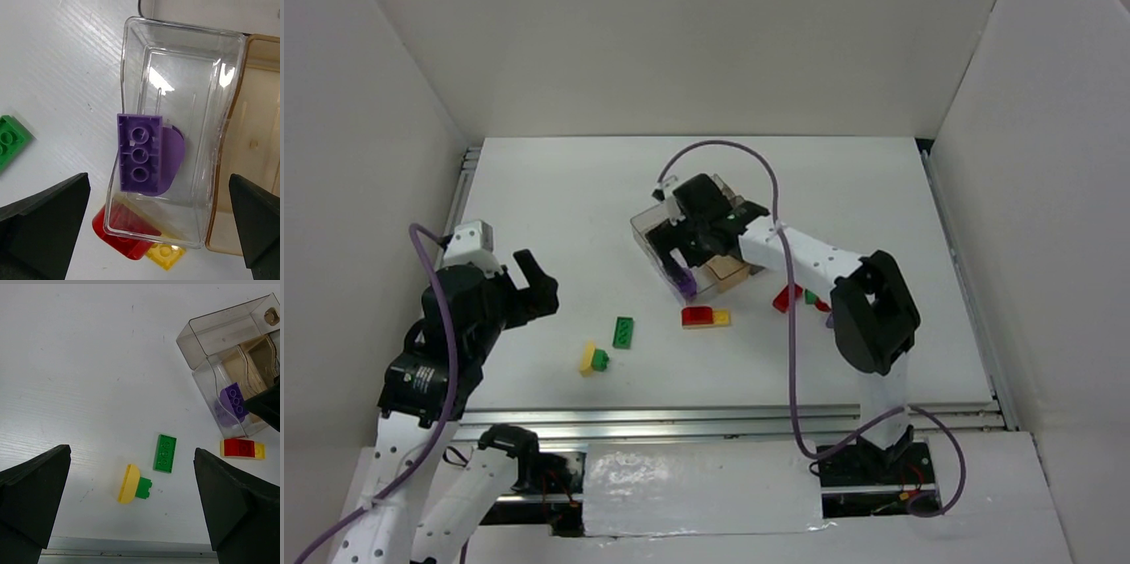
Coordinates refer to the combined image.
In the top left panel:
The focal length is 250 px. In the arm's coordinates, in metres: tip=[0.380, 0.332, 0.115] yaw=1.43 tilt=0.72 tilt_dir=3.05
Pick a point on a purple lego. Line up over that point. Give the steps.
Purple lego: pixel (140, 153)
Where the gripper would land: (163, 164)
Error right in the image ≈ -0.018 m
Error up in the image ≈ 0.010 m
Image right, in the arm's axes = (cos(yaw), sin(yaw)) = (cos(1.43), sin(1.43)) = (0.140, 0.990)
Image up, in the arm's axes = (-sin(yaw), cos(yaw)) = (-0.990, 0.140)
Move = error right × image right + error up × image up = -0.018 × (0.140, 0.990) + 0.010 × (-0.990, 0.140) = (-0.012, -0.016) m
Target = tip + move = (0.380, 0.332) + (-0.012, -0.016) = (0.368, 0.316) m
Distance to move = √((-0.012)² + (-0.016)²) = 0.02000 m
Lined up already (within 0.02 m)? 0.02000 ≥ 0.02, so no
